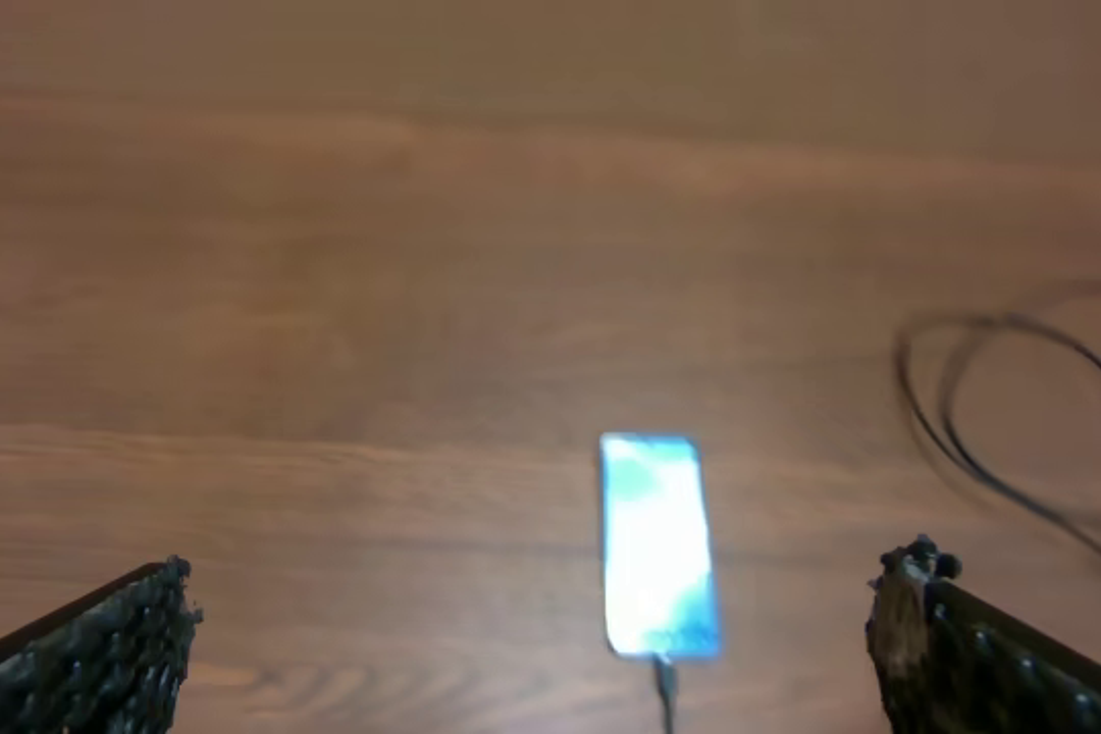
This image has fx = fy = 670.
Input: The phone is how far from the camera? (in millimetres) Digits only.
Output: 463
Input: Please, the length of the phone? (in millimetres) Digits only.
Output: 162
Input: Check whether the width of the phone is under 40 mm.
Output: no
